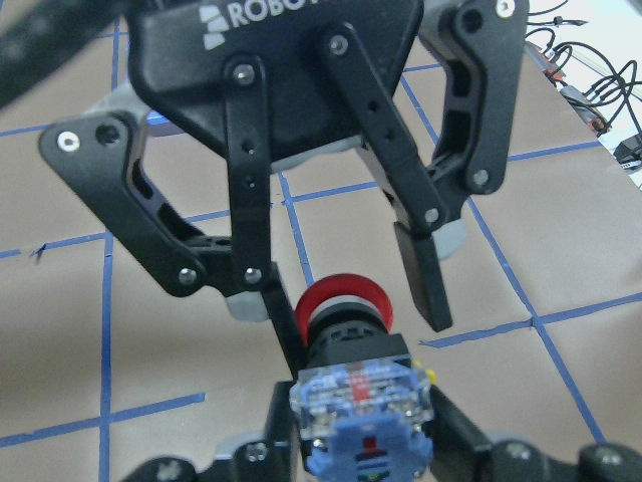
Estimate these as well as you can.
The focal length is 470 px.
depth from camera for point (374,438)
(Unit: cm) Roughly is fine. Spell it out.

twelve centimetres

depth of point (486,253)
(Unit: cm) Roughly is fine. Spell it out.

fifty-eight centimetres

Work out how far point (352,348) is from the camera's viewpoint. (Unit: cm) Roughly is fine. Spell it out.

fifteen centimetres

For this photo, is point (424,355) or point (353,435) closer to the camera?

point (353,435)

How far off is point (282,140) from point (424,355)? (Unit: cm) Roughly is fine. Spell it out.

forty-two centimetres

